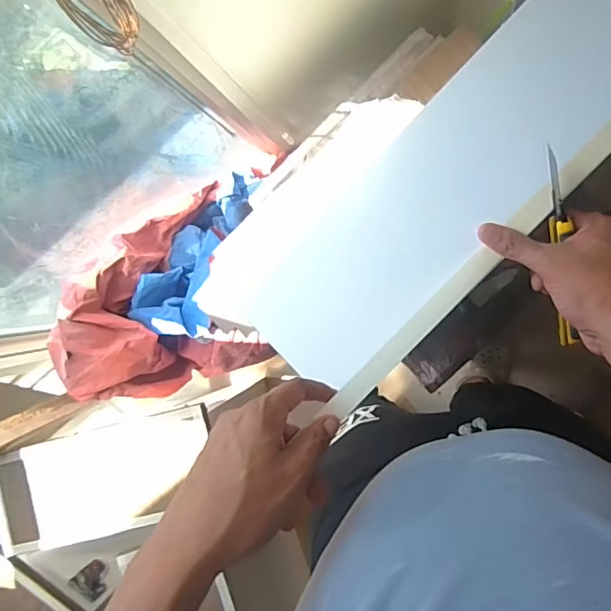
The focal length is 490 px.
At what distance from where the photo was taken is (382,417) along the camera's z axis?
67.0 centimetres

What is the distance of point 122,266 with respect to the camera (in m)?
1.064

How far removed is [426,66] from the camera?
0.765 m

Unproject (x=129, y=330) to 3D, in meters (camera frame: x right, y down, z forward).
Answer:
(-0.357, 0.046, 1.059)

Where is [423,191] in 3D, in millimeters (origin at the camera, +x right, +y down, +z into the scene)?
(212, -205, 838)

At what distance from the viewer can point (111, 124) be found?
0.907m

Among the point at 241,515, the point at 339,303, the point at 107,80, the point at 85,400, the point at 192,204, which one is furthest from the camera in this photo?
the point at 192,204

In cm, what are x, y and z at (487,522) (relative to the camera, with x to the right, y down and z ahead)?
(10.0, 11.8, 26.8)

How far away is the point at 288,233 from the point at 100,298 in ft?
1.435

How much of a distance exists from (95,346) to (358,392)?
2.618 feet

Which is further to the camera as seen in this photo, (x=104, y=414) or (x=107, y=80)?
(x=104, y=414)

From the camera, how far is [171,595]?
0.288 m

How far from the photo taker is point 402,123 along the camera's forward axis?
0.796 meters

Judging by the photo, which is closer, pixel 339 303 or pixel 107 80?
pixel 107 80

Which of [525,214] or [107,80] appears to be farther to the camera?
[107,80]

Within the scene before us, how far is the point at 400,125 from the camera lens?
79.9cm

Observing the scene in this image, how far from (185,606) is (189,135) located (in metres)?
0.933

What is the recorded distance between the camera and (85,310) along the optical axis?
41.53 inches

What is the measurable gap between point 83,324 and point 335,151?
0.618 m

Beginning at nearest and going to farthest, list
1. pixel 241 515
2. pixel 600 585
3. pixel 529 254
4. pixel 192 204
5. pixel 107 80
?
pixel 600 585, pixel 241 515, pixel 529 254, pixel 107 80, pixel 192 204

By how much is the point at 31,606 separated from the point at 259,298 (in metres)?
0.785

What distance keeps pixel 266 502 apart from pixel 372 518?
0.232 feet

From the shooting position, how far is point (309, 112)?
1111mm
